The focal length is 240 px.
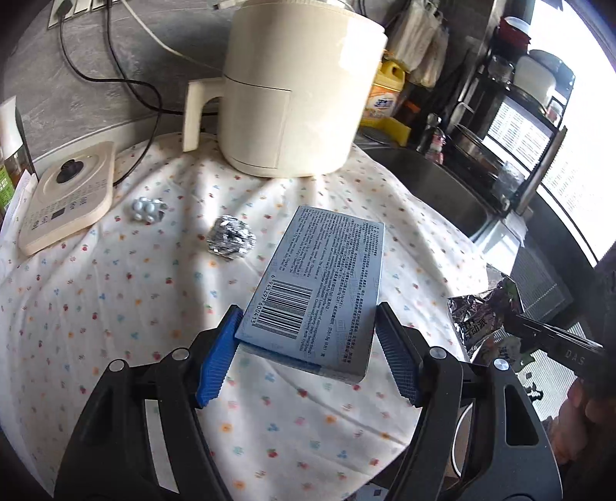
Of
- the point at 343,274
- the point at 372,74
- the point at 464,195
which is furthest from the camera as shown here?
the point at 464,195

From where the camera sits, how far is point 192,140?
29.5cm

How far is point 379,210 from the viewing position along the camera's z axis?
334mm

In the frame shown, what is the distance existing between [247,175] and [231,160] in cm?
3.2

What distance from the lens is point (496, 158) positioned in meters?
0.48

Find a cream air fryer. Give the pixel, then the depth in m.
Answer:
(296, 89), 0.227 m

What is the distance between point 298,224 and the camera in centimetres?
15.4

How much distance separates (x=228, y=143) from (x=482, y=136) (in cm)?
88.8

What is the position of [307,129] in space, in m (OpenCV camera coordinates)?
(0.000, -0.150, 0.277)

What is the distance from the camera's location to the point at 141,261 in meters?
0.20

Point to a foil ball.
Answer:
(230, 240)

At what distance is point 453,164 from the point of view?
22.53 inches

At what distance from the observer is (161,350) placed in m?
0.15

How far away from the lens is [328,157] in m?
0.33

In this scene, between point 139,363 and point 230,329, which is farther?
point 139,363

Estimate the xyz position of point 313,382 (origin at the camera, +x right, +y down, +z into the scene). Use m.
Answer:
(0.004, 0.108, 0.167)

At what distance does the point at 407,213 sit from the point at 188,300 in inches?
11.94

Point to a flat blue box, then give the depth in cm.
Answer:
(323, 278), 12.5 cm

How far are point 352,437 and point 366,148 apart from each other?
1.803ft

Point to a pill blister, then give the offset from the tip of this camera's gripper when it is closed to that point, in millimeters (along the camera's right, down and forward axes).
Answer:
(148,208), offset (-175, -77, 85)

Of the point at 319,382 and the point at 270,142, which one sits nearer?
the point at 319,382

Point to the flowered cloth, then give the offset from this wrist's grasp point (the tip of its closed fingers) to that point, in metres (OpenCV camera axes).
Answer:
(115,308), offset (-0.177, 0.022, 0.028)
